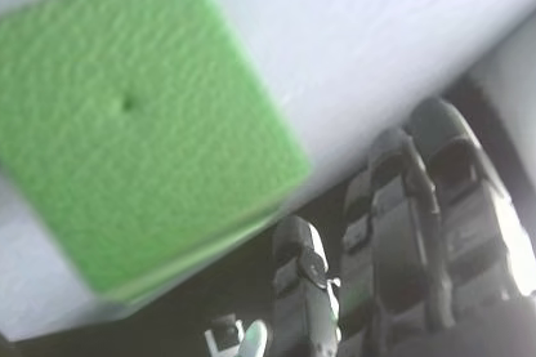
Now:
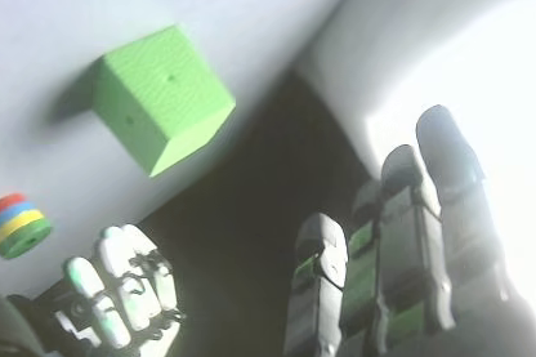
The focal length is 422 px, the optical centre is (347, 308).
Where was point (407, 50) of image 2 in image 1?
out of view
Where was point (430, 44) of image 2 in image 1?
out of view
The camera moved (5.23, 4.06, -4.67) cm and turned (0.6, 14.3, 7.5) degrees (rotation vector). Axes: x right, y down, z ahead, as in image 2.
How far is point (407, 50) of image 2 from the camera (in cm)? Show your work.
Match in image 1: out of view, so can't triangulate
Estimated depth ≈ 46.2 cm
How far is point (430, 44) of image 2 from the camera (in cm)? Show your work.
Match in image 1: out of view, so can't triangulate
Estimated depth ≈ 44.2 cm
